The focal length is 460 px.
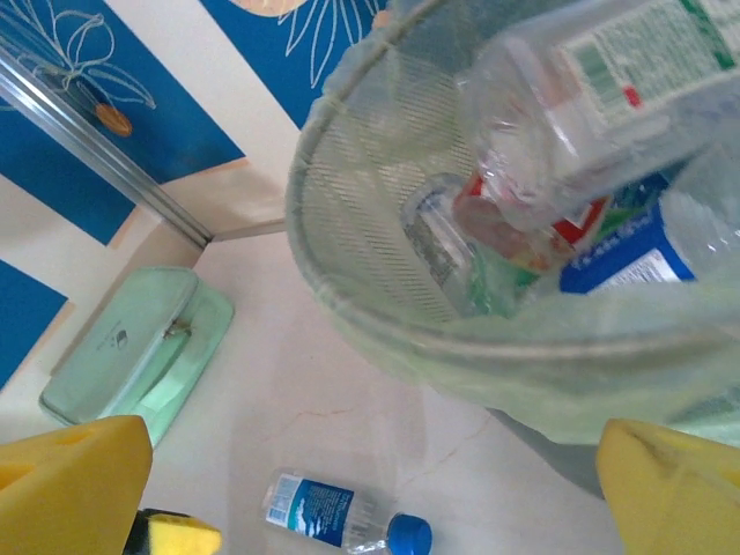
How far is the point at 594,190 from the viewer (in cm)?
14.3

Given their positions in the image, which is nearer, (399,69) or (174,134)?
(399,69)

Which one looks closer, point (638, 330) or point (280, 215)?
point (638, 330)

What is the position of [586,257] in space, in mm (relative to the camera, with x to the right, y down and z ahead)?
(80, -7, 165)

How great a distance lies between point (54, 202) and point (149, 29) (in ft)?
1.152

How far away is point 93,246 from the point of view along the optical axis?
2.551 ft

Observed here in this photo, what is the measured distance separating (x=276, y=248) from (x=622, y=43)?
65.4 centimetres

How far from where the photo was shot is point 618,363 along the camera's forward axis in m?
0.097

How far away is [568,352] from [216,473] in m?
0.519

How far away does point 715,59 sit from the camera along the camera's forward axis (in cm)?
12.9

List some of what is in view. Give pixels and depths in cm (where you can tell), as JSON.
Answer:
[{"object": "flat mint-green case", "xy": [127, 347], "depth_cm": 62.4}, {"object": "bin", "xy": [382, 289]}]

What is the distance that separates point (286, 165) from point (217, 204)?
217mm

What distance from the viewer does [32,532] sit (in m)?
0.064

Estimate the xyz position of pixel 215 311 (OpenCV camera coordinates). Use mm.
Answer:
(-222, 50, 661)

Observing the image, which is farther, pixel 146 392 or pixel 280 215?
pixel 280 215

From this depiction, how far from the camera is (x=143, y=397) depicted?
0.578 meters

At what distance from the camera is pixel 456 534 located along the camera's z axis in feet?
1.155

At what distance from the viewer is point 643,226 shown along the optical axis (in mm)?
146
